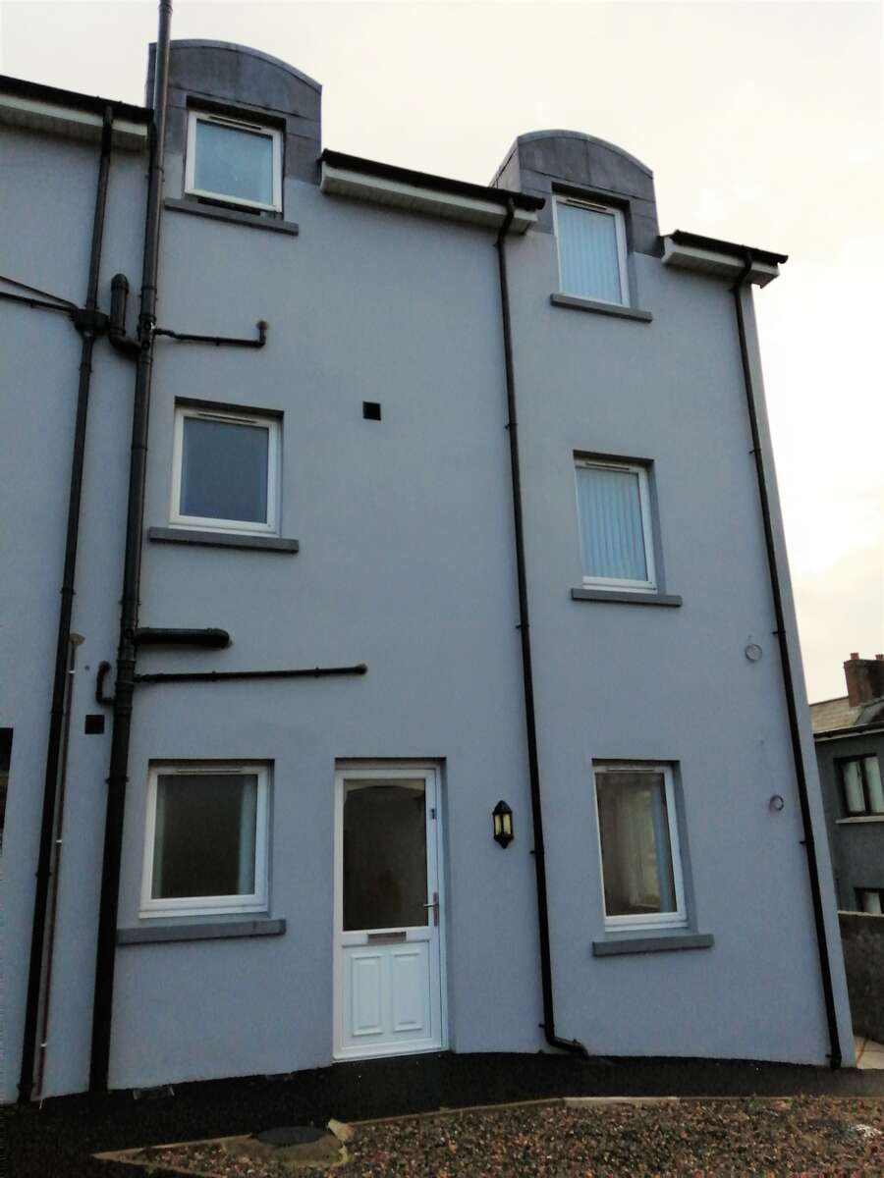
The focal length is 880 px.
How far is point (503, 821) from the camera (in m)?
7.00
